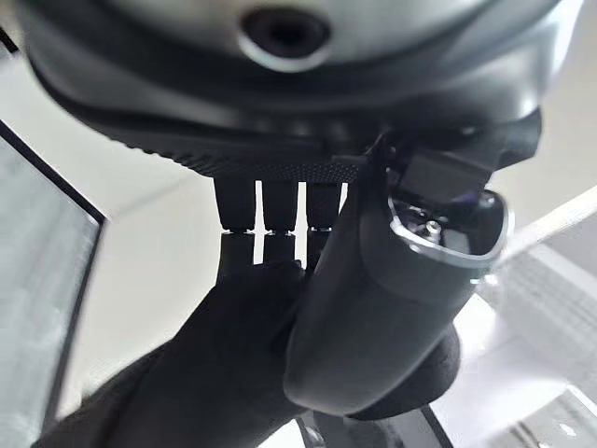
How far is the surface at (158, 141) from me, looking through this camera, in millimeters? 59 mm
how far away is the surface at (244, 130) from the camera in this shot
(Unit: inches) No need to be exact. 2 in
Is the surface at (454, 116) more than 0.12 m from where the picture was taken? no
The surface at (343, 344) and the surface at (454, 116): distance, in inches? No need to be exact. 2 in
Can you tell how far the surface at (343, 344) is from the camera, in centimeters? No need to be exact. 7 cm
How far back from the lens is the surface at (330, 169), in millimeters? 86 mm
